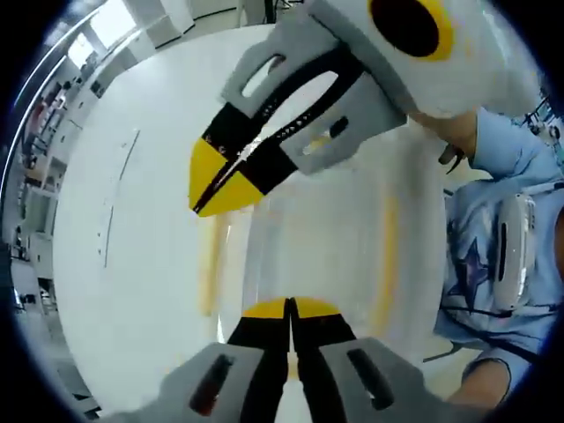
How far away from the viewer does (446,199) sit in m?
0.202

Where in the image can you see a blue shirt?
(486,256)

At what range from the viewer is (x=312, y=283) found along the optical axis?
0.195 meters

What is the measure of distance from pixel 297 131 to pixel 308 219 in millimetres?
141

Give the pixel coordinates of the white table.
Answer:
[132,107]

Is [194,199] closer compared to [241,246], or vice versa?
[194,199]

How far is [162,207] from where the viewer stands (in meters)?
0.231

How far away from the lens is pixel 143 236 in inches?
8.80

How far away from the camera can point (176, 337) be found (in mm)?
186

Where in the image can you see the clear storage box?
[308, 238]

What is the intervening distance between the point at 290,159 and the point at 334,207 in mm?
135

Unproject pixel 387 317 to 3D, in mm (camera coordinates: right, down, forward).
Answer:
(123, 131, 176)

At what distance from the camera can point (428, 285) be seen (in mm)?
179

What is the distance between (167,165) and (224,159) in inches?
9.13

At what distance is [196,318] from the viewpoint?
0.632 ft

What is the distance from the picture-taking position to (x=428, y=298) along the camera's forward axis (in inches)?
6.88

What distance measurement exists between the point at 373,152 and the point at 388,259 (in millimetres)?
141

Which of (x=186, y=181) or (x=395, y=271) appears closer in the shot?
(x=395, y=271)

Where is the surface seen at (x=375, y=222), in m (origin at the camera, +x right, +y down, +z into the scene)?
(0.106, 0.014, 0.204)

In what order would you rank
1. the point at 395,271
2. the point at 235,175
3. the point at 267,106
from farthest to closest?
the point at 395,271, the point at 235,175, the point at 267,106
